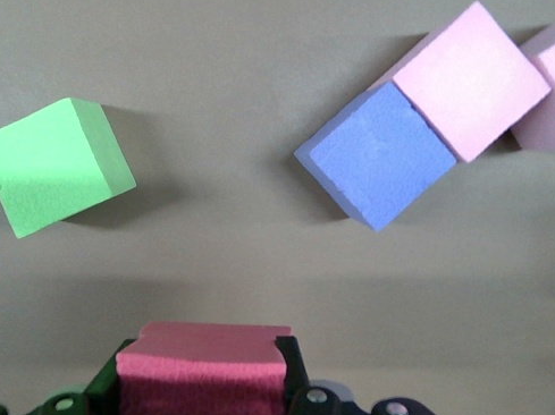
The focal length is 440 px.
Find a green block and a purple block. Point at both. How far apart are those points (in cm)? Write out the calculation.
Green block: at (55, 166), depth ≈ 23.3 cm
Purple block: at (379, 155), depth ≈ 23.5 cm
Gap across the image ≈ 17.3 cm
Depth gap = 23.5 - 23.3 = 0.2 cm
Total distance = √(gap across the image² + depth gap²) = √(17.3² + 0.2²) = 17.3 cm
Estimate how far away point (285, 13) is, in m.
0.28
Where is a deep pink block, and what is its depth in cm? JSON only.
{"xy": [201, 394], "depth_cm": 12.0}
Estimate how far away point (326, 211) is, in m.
0.29
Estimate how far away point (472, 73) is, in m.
0.23
